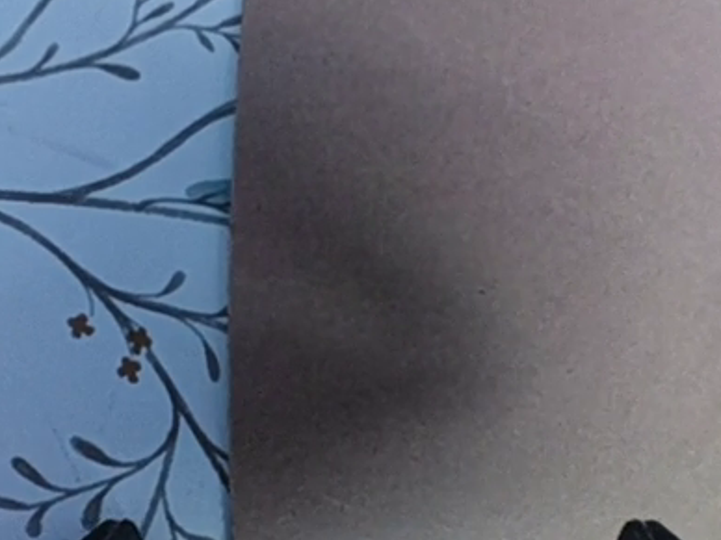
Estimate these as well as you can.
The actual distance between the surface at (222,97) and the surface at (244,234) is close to 0.9 inches.
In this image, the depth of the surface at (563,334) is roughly 5.2 inches.
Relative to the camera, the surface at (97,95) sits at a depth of 3.8 inches.
